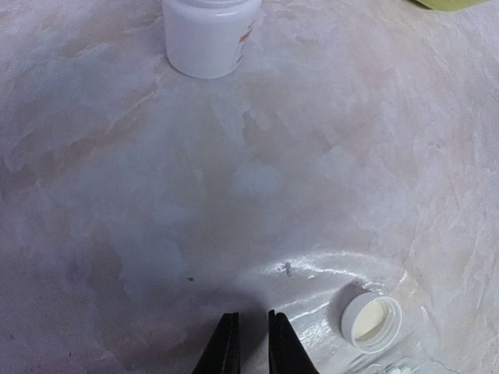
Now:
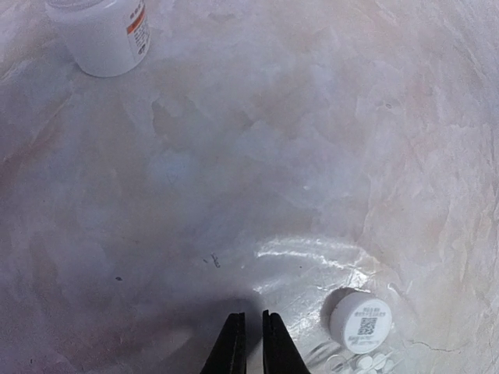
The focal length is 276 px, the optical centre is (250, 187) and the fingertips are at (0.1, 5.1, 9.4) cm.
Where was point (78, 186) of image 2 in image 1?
[159, 182]
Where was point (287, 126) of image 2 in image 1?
[359, 154]
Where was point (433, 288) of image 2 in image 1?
[455, 313]
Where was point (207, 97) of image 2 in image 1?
[294, 116]
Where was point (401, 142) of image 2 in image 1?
[445, 180]
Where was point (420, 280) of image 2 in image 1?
[446, 304]
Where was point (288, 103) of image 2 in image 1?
[361, 133]
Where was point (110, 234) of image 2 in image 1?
[188, 235]
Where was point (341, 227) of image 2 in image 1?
[393, 249]
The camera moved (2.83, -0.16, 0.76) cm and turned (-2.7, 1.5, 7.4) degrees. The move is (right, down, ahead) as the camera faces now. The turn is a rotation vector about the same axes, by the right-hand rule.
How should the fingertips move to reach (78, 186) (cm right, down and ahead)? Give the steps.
Same point in image 1: (159, 182)
Lens distortion: too large to triangulate
Depth ≈ 9.0 cm
Right of the camera ≈ -6.5 cm
Down from the camera ≈ 0.0 cm
From the fingertips = (right, down, depth) − fingertips = (-6.5, 0.0, 9.0) − (0.1, 5.1, 9.4) = (-6.6, -5.1, -0.4) cm
Would the fingertips close on that exact spot? no
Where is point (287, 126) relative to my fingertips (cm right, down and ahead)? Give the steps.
Same point in image 1: (359, 154)
Lens distortion: too large to triangulate
Depth ≈ 11.0 cm
Right of the camera = (x − centre x) × depth / focal length = (287 − 250) × 11.0 / 276 = 1.5 cm
Down from the camera = (y − centre y) × depth / focal length = (126 − 187) × 11.0 / 276 = -2.4 cm
From the fingertips = (right, down, depth) − fingertips = (1.5, -2.4, 11.0) − (0.1, 5.1, 9.4) = (1.4, -7.5, 1.6) cm
Would the fingertips close on that exact spot? no
